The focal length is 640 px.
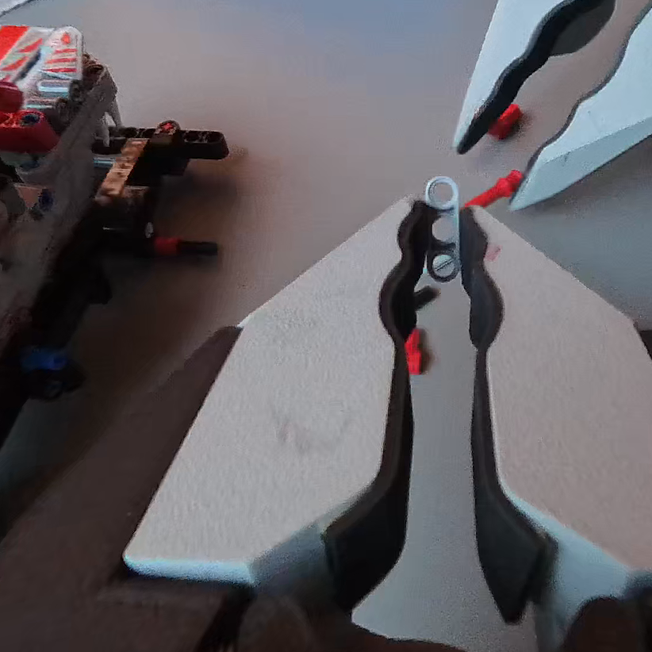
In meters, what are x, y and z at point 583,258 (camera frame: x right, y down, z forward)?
(0.091, -0.024, 0.211)

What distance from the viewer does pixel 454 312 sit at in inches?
8.28

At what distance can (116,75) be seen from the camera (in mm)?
294

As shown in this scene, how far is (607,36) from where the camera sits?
26.2 centimetres

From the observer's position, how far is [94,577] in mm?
71

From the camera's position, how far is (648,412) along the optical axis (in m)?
0.08

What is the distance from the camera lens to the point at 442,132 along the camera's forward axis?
25.0cm

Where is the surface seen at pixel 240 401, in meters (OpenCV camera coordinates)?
(-0.010, 0.009, 0.088)

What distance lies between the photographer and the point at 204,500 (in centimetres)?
7.7

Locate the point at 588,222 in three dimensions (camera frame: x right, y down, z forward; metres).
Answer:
(0.097, -0.039, 0.218)

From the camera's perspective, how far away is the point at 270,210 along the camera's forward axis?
0.24m

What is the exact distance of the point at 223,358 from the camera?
0.10 metres
